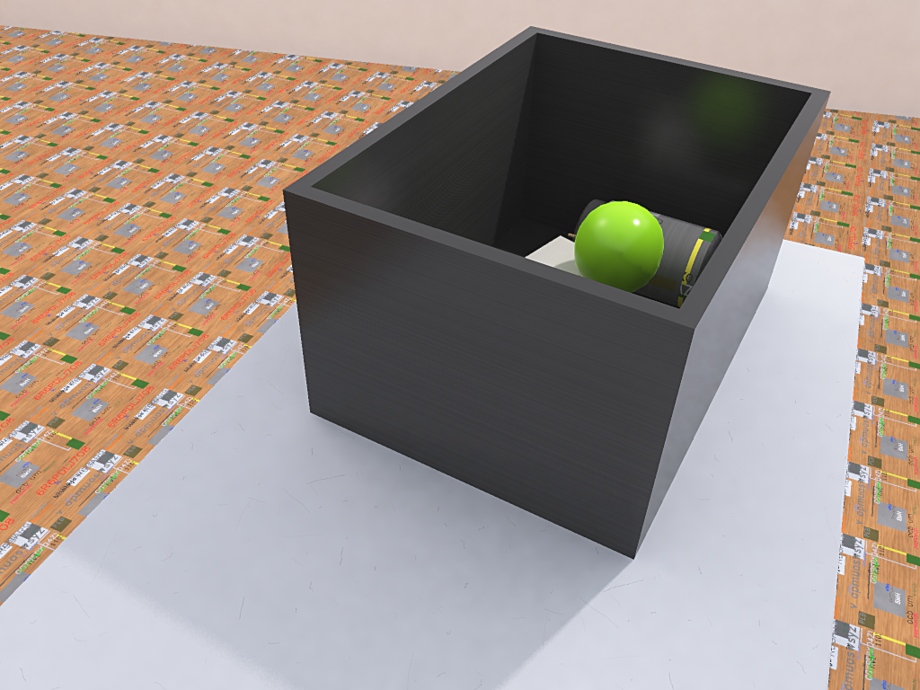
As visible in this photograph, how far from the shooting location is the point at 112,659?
0.551 meters

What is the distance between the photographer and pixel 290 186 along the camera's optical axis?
1.951 ft

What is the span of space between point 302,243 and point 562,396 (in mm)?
220

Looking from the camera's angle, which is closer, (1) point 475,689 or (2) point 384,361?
(1) point 475,689

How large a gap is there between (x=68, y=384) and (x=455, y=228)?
4.272 feet

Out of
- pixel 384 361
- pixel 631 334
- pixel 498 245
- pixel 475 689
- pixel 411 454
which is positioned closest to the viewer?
pixel 631 334

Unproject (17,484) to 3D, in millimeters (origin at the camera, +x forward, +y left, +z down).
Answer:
(1591, 841, 266)

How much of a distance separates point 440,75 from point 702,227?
8.262 feet

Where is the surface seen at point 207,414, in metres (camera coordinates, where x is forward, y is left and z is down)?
(0.727, 0.220, 0.060)

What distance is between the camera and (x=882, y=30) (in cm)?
282.2

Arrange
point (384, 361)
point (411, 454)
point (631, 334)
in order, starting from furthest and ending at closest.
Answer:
1. point (411, 454)
2. point (384, 361)
3. point (631, 334)

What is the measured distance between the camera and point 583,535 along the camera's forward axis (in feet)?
2.088

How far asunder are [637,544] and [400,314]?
0.791ft

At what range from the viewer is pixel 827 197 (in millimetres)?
2523

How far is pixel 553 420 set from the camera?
0.582 m

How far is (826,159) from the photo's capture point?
106.82 inches

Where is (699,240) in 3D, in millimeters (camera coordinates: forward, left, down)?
(807, -231, -101)

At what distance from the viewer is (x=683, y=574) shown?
61.3cm

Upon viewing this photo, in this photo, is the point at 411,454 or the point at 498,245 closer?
the point at 411,454

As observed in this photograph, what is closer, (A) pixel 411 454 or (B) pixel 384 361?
(B) pixel 384 361

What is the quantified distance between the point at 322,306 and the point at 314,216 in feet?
0.262

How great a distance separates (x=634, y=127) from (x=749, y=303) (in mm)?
223

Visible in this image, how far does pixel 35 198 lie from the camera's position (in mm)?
2397
